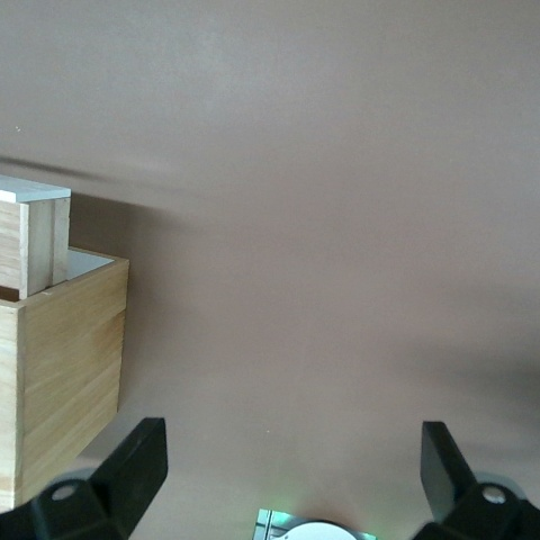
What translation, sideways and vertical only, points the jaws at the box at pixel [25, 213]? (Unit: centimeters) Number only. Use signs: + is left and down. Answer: +27.6, -8.6
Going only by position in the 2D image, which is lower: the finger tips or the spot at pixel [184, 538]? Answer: the spot at pixel [184, 538]
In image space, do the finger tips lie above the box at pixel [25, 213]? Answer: no
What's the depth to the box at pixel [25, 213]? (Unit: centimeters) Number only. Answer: 41.3
